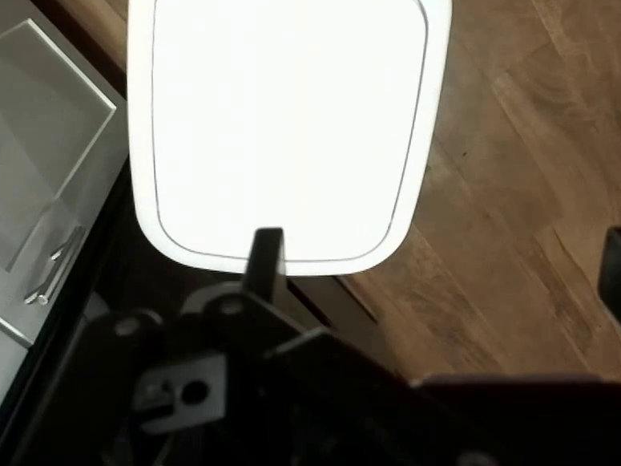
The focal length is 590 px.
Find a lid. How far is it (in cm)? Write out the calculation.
Location: (288, 18)
Edges: (128, 83), (436, 100)
Size in pixels = √((436 - 128)² + (100 - 83)²) = 308 px
Actual size ≈ 30.9 cm
Distance = focal length × actual size / size in pixels = 590 × 30.9 / 308 = 59.2 cm
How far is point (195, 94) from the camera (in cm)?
57.9
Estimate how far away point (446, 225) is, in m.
1.39
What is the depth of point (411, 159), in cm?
63.8
